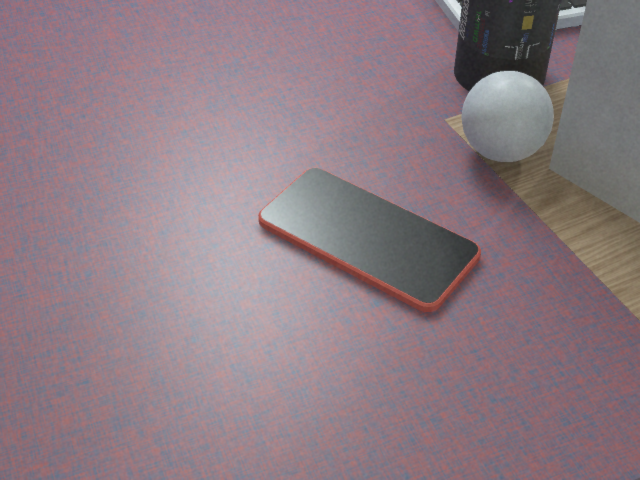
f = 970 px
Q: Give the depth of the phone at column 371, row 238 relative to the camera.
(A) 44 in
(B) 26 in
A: B
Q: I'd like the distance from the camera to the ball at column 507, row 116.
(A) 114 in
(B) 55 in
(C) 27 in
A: C
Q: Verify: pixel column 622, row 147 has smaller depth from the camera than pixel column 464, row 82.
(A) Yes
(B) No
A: A
